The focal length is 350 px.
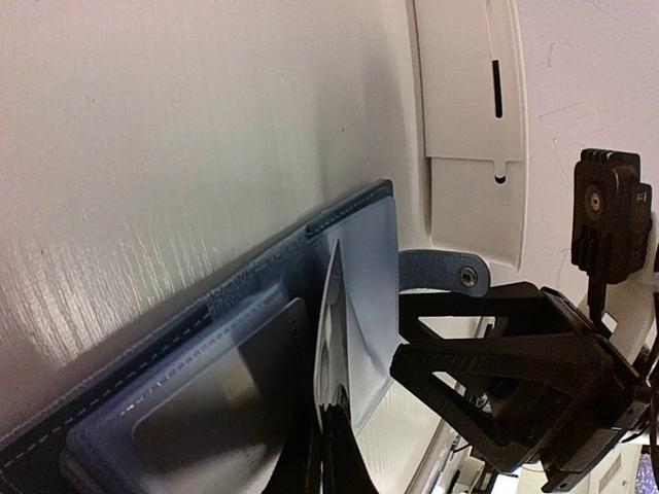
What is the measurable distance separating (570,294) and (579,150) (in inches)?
10.80

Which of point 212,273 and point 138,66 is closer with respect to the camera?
point 138,66

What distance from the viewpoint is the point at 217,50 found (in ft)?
0.240

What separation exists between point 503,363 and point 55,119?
146mm

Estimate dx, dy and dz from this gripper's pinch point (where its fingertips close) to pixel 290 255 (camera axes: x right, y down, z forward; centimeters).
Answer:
(-0.8, -4.9, 0.7)

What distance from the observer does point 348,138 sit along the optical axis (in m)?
0.127

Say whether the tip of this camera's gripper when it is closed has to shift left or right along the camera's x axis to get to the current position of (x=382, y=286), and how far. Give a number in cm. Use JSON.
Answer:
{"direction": "right", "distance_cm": 2.6}

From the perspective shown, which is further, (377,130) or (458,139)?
(458,139)

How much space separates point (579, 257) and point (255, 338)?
139 millimetres

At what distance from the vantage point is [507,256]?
0.188 meters

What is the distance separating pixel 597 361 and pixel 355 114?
135 mm

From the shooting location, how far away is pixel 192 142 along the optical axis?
7.2cm

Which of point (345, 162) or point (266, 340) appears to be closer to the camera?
point (266, 340)

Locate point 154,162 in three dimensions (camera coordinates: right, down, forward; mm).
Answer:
(-33, -16, 65)

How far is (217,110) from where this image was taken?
76 millimetres

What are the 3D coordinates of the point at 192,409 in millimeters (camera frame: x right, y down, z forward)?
(-30, 40, 73)

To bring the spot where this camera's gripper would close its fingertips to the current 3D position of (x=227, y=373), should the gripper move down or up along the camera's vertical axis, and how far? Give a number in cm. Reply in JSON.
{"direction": "up", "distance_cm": 2.0}

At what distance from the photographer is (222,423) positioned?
0.081 metres

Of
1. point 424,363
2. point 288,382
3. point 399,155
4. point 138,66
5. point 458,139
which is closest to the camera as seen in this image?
point 138,66

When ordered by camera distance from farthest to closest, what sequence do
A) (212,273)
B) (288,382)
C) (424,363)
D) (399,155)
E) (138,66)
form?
(399,155) > (424,363) > (288,382) > (212,273) > (138,66)

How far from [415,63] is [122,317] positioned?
0.198 meters

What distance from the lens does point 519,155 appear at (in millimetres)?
168

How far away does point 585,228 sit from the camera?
0.124 m

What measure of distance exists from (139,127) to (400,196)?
0.447ft

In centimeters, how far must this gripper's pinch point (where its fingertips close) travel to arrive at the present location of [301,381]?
1.7

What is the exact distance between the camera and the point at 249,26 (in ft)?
0.263

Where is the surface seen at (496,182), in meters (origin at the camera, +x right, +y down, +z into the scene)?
(0.101, -0.033, 0.182)
